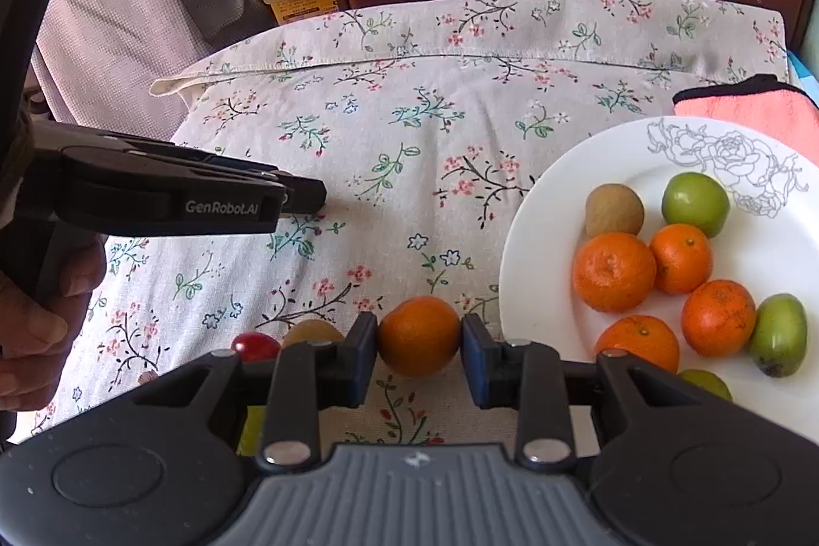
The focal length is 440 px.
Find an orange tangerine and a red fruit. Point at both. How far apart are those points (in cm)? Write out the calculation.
Orange tangerine: pixel (419, 336), depth ≈ 12.7 cm
Red fruit: pixel (256, 345), depth ≈ 17.4 cm
Offset across the image ≈ 7.2 cm
Depth offset = 17.4 − 12.7 = 4.7 cm
Distance = √(offset across the image² + depth offset²) = √(7.2² + 4.7²) = 8.6 cm
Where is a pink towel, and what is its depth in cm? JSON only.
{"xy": [777, 117], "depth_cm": 19.0}
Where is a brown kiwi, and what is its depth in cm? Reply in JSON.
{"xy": [614, 210], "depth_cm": 17.4}
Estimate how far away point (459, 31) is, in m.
0.314
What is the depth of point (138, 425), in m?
0.054
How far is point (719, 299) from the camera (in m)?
0.133
